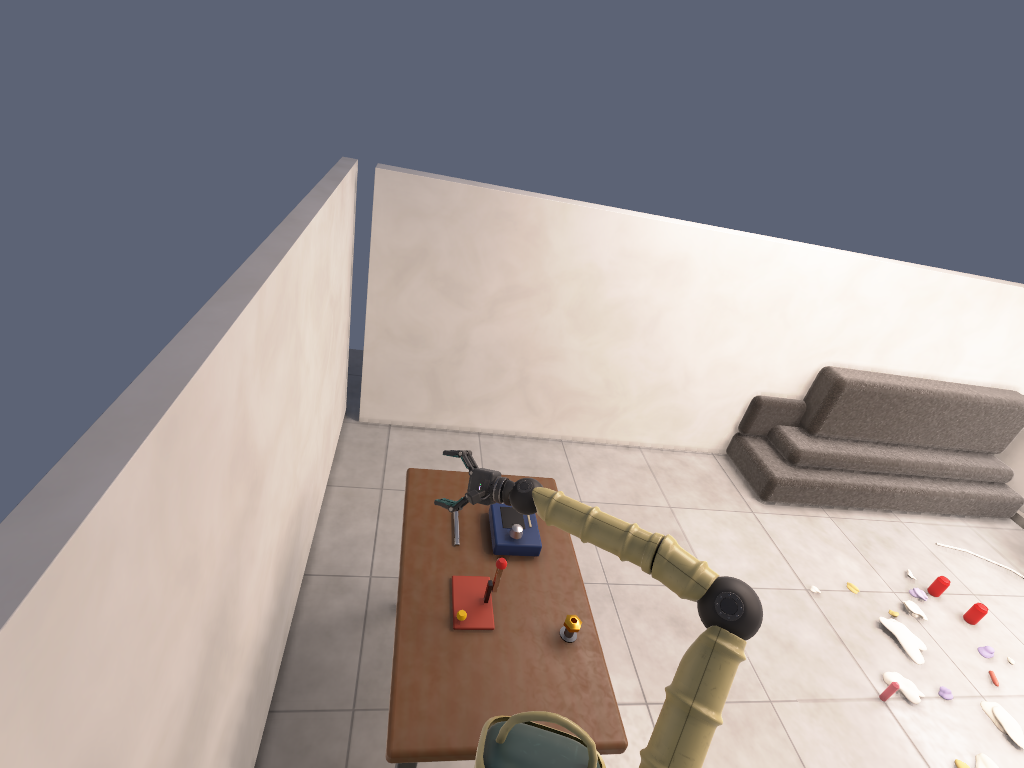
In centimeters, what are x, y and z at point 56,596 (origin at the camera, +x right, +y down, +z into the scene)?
(-50.1, 23.4, 57.9)

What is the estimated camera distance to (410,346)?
3.230m

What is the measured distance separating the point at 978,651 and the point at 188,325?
3952 millimetres

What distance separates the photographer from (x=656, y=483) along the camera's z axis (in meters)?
3.545

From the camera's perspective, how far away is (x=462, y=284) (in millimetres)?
3060

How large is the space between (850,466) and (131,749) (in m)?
4.125

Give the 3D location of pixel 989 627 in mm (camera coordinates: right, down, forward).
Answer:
(2735, 1395, 3014)

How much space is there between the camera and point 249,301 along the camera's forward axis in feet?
3.826

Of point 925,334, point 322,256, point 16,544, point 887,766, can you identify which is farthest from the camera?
point 925,334

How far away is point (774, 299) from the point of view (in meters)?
3.365

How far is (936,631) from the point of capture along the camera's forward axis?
290.7 centimetres

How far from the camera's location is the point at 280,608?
1.936 metres

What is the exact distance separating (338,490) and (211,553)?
1876 mm

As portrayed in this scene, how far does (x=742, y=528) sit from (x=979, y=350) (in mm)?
2283

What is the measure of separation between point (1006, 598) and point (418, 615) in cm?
381.8

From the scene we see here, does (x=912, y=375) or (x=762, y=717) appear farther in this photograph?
(x=912, y=375)

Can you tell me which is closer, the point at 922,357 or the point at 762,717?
the point at 762,717

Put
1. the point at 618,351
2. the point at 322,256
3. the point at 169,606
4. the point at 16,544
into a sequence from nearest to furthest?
the point at 16,544 → the point at 169,606 → the point at 322,256 → the point at 618,351

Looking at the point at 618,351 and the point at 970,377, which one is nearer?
the point at 618,351

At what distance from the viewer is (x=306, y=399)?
2004mm

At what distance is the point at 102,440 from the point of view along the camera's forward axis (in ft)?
2.394

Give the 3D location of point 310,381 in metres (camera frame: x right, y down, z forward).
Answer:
(-0.784, -0.010, 2.049)

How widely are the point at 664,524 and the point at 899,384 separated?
2.002 metres
